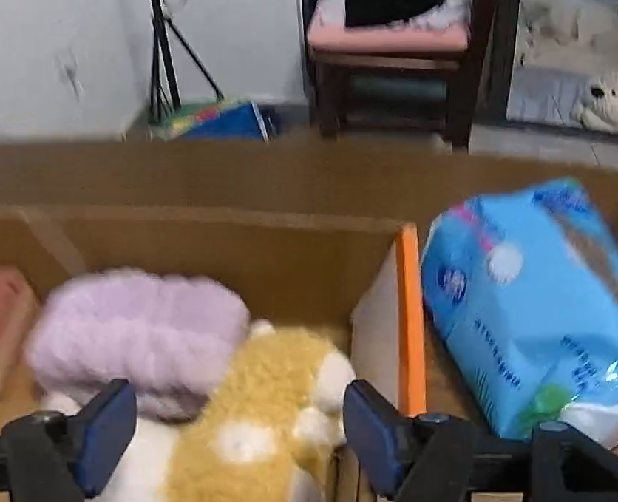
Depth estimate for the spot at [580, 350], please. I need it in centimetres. 20.7 centimetres.
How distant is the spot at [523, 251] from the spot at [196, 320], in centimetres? Best guess: 15.1 centimetres.
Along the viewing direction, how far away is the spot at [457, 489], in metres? It's about 0.074 metres away.
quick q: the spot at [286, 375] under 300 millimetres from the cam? Yes.
